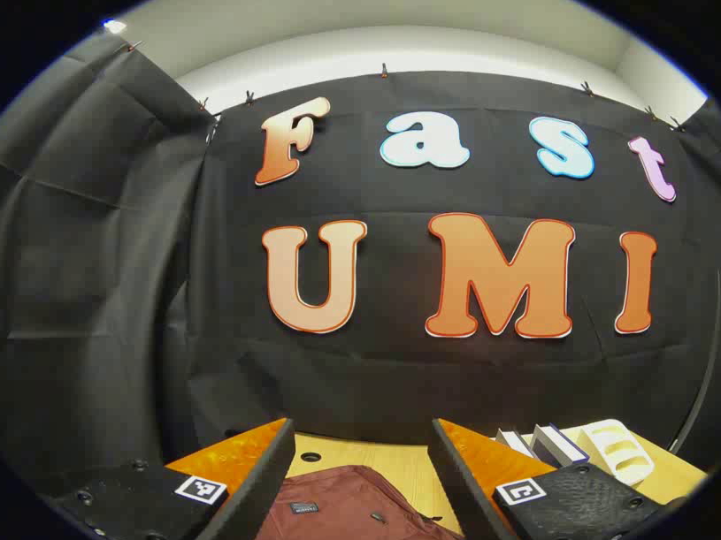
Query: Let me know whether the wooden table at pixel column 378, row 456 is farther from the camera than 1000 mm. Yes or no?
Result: No.
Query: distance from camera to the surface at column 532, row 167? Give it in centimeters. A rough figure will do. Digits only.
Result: 60
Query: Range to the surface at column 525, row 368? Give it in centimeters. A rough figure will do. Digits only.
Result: 57
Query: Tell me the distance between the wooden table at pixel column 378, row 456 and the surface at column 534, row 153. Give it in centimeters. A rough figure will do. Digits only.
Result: 104
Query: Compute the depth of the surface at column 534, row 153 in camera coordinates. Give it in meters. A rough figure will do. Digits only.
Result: 0.61
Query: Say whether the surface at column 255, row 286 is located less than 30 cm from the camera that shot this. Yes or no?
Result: No.
